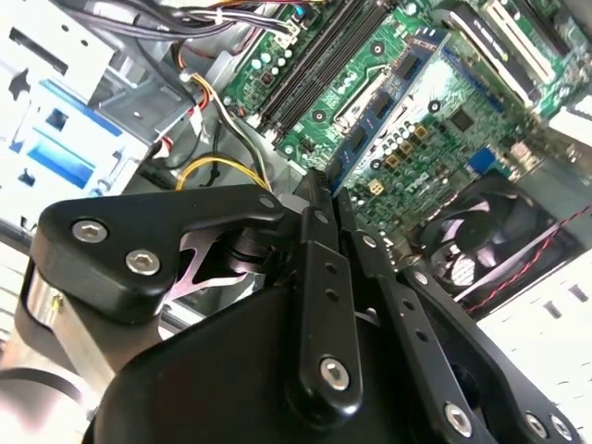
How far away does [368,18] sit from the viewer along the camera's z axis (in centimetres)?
29.6

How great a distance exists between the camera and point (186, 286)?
0.323 ft

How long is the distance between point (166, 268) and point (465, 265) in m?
0.26

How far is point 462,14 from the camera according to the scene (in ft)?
0.78

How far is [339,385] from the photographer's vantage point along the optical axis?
6.4cm

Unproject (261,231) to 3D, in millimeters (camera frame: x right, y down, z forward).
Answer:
(-10, 4, 113)

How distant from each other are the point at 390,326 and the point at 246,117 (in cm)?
28.7

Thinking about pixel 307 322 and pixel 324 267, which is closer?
pixel 307 322

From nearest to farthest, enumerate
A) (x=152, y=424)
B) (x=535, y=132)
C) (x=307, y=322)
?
(x=152, y=424) → (x=307, y=322) → (x=535, y=132)

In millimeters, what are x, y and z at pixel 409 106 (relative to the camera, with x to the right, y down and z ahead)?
(103, -101, 329)

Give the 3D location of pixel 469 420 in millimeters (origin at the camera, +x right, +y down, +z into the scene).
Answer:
(33, 38, 68)

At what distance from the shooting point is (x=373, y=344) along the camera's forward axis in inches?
3.44

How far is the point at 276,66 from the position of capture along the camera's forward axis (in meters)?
0.31

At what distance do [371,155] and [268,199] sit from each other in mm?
257

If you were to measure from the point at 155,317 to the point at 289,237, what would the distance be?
0.170 feet

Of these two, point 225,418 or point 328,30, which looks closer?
point 225,418

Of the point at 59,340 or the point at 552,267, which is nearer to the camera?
the point at 59,340

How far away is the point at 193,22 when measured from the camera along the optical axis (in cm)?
25.2

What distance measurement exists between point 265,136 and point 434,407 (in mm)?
300

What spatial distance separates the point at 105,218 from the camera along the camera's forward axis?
8.0 cm

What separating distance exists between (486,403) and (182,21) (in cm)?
27.1

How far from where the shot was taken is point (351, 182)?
1.228 feet

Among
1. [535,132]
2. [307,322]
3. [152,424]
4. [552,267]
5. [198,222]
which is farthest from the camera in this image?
[535,132]
